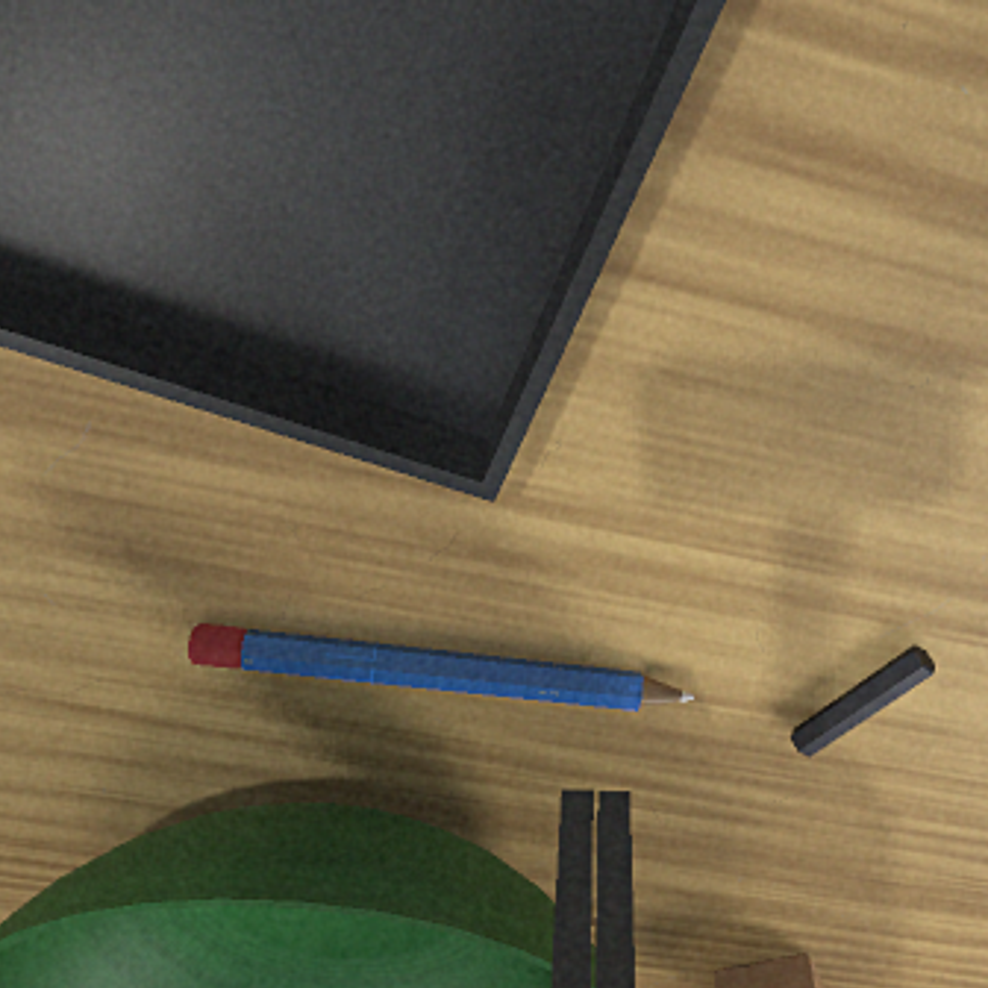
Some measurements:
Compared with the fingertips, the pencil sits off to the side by 4.1 cm to the left.
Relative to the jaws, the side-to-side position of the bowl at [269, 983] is 11.0 cm to the left.
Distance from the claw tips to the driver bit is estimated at 11.6 cm.
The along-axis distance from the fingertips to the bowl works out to 10.3 cm.
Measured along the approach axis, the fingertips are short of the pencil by 7.8 cm.
